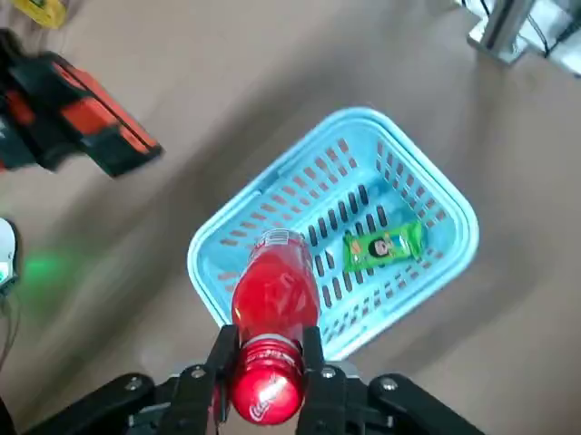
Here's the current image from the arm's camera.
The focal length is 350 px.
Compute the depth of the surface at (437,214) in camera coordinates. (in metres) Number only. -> 0.44
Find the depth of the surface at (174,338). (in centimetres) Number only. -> 66
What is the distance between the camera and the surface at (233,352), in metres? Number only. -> 0.13
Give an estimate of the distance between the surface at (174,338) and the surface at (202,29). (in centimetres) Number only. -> 62
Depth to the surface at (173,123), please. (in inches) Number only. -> 28
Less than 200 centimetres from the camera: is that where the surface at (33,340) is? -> Yes.
